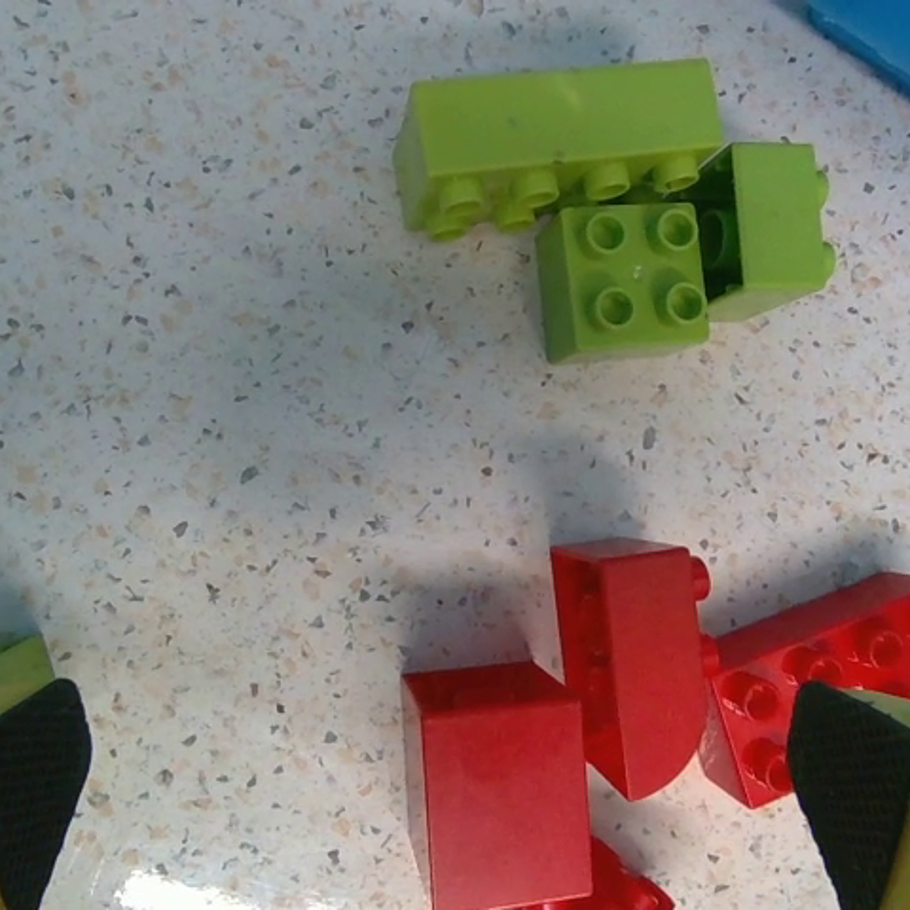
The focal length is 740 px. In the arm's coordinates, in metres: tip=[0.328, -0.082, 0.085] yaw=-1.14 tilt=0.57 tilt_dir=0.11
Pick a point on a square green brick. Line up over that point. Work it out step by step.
Square green brick: at (620, 266)
Where the gripper would land: (374, 627)
Offset right in the image ≈ 0.051 m
Offset up in the image ≈ 0.079 m
Image right, in the arm's axes = (cos(yaw), sin(yaw)) = (cos(-1.14), sin(-1.14)) = (0.418, -0.909)
Image up, in the arm's axes = (-sin(yaw), cos(yaw)) = (0.909, 0.418)
Move = offset right * image right + offset up * image up = 0.051 * (0.418, -0.909) + 0.079 * (0.909, 0.418) = (0.093, -0.013) m
New position = tip + move = (0.328, -0.082) + (0.093, -0.013) = (0.421, -0.095) m
Distance to move = sqrt(0.093^2 + (-0.013)^2) = 0.094 m
Lined up before moving (within 0.02 m)? 0.094 >= 0.02, so no
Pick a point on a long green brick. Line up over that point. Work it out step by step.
Long green brick: at (510, 146)
Where the gripper would land: (374, 627)
Offset right in the image ≈ 0.022 m
Offset up in the image ≈ 0.098 m
Image right, in the arm's axes = (cos(yaw), sin(yaw)) = (cos(-1.14), sin(-1.14)) = (0.418, -0.909)
Image up, in the arm's axes = (-sin(yaw), cos(yaw)) = (0.909, 0.418)
Move = offset right * image right + offset up * image up = 0.022 * (0.418, -0.909) + 0.098 * (0.909, 0.418) = (0.098, 0.021) m
New position = tip + move = (0.328, -0.082) + (0.098, 0.021) = (0.426, -0.061) m
Distance to move = sqrt(0.098^2 + 0.021^2) = 0.100 m
Lined up before moving (within 0.02 m)? 0.100 >= 0.02, so no
